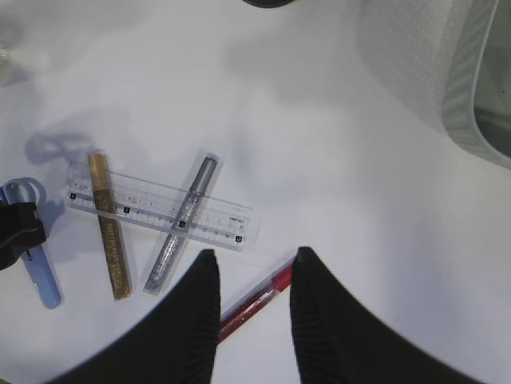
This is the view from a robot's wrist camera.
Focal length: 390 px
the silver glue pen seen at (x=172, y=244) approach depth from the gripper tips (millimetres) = 190
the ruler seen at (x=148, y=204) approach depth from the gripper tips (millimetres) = 207
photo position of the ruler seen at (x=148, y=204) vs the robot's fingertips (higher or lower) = higher
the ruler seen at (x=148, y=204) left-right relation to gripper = left
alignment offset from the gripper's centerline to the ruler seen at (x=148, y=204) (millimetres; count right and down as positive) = [-89, 92]
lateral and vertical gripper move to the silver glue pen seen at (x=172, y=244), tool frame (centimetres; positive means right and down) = [-6.7, 12.2]
